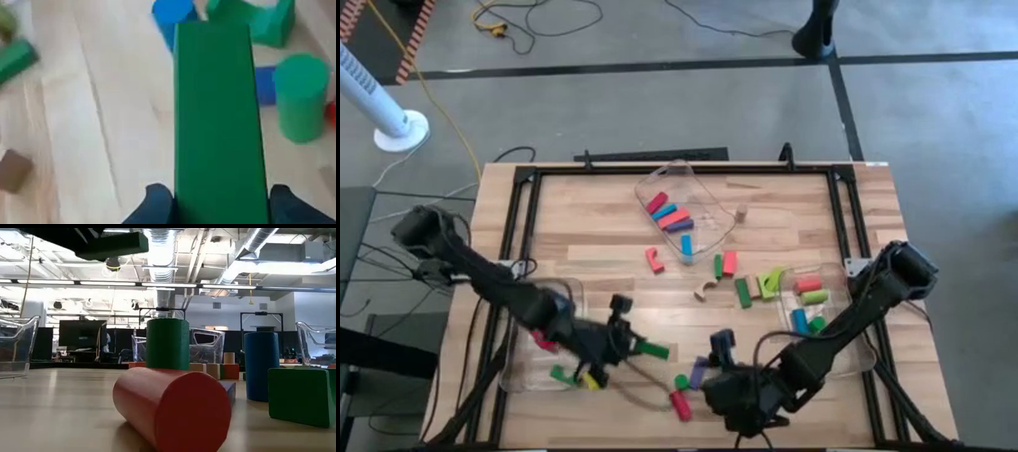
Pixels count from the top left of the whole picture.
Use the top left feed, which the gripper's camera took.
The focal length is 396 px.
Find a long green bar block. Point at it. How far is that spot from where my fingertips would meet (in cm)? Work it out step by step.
Where the fingertips would meet: pixel (218, 208), depth ≈ 11.0 cm
Long green bar block: pixel (217, 147), depth ≈ 10.5 cm
Ahead = object depth − fingertip depth = 10.5 − 11.0 = -0.5 cm
Right of the fingertips ≈ -0.1 cm
Down from the fingertips ≈ -1.7 cm
Straight-line distance = √(ahead² + right² + down²) = √((-0.5)² + (-0.1)² + (-1.7)²) = 1.8 cm
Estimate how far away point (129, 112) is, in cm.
30.7
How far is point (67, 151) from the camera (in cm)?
30.7
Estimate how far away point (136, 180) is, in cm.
28.0
